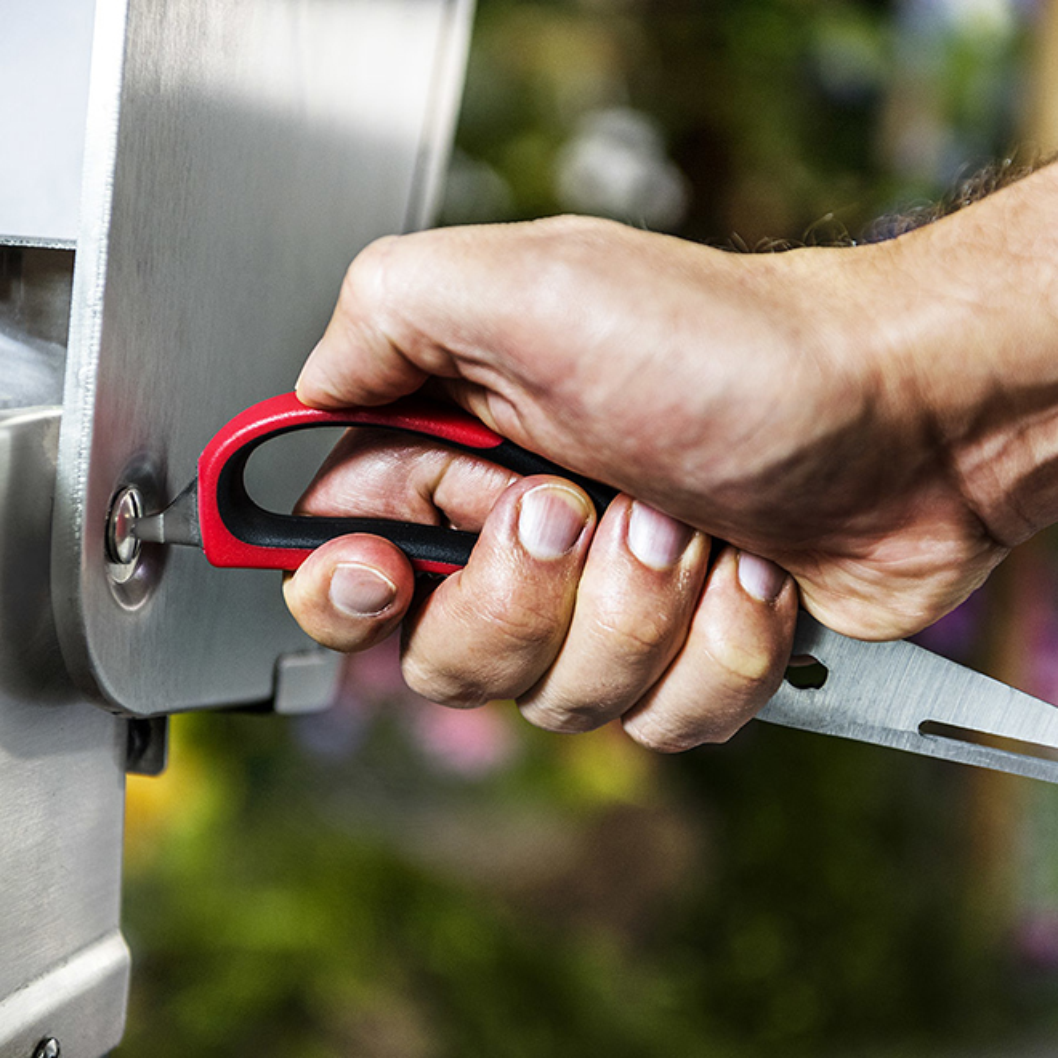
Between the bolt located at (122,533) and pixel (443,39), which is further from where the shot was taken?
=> pixel (443,39)
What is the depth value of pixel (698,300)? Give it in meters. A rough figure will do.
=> 0.31
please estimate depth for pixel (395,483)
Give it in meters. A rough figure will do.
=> 0.37
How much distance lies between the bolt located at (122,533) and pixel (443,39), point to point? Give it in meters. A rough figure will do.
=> 0.19
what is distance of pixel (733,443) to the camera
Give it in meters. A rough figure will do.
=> 0.32
